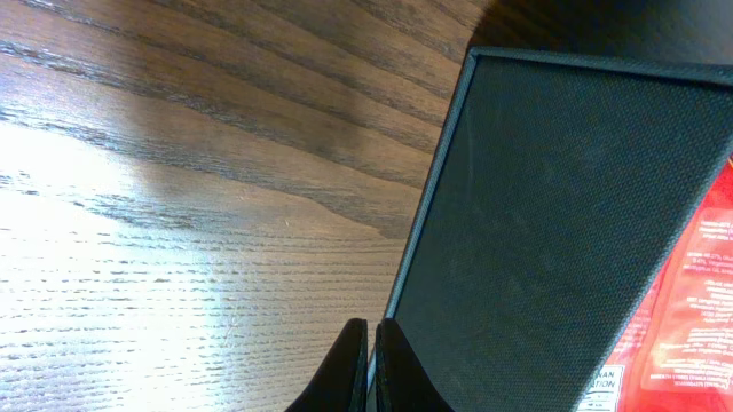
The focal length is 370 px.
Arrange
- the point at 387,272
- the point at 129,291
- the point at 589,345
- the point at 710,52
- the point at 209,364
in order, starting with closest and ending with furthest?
the point at 589,345, the point at 129,291, the point at 209,364, the point at 387,272, the point at 710,52

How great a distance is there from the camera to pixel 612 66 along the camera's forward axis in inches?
3.55

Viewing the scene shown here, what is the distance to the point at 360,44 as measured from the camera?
113 mm

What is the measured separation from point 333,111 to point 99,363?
0.366 ft

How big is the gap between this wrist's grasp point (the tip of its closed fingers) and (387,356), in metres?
0.025

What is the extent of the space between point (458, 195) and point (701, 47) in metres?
0.171

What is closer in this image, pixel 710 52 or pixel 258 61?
pixel 258 61

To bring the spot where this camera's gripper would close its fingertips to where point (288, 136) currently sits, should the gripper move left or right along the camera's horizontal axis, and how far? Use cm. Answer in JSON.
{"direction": "left", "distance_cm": 2.4}

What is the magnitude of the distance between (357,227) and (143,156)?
0.074 metres

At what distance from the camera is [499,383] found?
0.381ft

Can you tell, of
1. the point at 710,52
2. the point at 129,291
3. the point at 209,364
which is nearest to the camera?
the point at 129,291

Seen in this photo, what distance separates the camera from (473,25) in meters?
0.127

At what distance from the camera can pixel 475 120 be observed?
0.423 ft

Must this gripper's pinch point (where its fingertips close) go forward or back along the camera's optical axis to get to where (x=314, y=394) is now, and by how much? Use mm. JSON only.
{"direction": "back", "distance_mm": 37}

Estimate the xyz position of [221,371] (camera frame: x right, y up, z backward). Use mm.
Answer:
(-57, -64, -143)

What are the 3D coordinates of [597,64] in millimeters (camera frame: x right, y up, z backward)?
(57, 36, -93)

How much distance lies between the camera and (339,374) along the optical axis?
0.210 ft

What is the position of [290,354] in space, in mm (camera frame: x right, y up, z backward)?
(-33, -62, -156)

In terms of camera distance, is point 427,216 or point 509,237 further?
point 427,216

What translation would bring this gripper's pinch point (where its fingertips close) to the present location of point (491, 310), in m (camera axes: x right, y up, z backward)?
(0.040, 0.000, -0.024)

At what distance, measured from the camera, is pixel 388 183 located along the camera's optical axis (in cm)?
14.0

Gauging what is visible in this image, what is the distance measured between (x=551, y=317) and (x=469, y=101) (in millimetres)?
76

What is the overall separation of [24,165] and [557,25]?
17.7 centimetres

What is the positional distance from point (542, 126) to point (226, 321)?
124 mm

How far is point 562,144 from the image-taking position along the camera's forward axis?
3.97 inches

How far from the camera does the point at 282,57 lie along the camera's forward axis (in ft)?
0.344

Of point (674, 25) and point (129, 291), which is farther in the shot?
point (674, 25)
